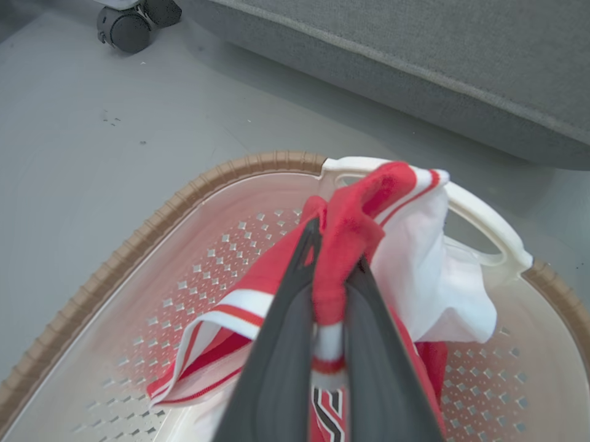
The grey seat at x=480, y=74 farther than the spot at x=150, y=366 by, in metres? Digits only.
Answer: 0.029
Give me the depth of the spot at x=541, y=35. (in metres) Digits only.
Answer: 0.167
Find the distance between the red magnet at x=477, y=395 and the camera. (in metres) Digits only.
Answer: not in frame
